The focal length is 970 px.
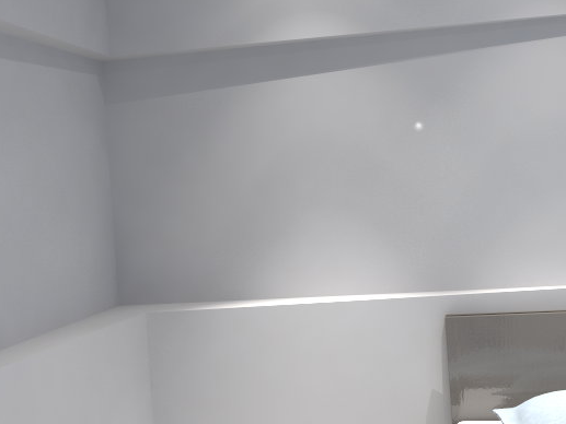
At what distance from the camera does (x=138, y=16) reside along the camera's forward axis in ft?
13.7

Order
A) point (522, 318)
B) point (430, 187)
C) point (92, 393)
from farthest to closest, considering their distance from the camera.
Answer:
point (430, 187) → point (522, 318) → point (92, 393)

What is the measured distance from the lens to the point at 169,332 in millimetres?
4044

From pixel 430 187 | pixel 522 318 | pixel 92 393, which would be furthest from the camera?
pixel 430 187

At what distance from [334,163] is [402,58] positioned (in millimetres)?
528

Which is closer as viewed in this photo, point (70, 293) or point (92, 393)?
point (92, 393)

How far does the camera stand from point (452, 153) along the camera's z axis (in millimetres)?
4044

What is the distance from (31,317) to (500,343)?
179 centimetres

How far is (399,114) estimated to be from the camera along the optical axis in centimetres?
408

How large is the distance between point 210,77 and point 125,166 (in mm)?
558

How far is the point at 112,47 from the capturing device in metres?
4.20

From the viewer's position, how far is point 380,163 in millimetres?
4103

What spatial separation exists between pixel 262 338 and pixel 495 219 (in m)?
1.08

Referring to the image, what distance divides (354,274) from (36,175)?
1389mm

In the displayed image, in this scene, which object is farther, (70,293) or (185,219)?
(185,219)

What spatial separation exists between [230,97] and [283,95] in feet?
0.77

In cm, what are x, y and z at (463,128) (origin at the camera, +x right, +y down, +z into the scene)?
(75, -35, 403)

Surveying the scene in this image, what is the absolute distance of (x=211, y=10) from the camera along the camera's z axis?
13.5 feet

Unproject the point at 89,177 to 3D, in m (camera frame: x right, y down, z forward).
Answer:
(-0.82, -0.15, 4.12)

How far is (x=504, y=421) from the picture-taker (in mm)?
3515

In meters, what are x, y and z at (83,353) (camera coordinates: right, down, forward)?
(-0.71, 0.51, 3.49)

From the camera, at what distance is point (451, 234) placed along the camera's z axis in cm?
406

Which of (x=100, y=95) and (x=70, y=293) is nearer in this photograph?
(x=70, y=293)
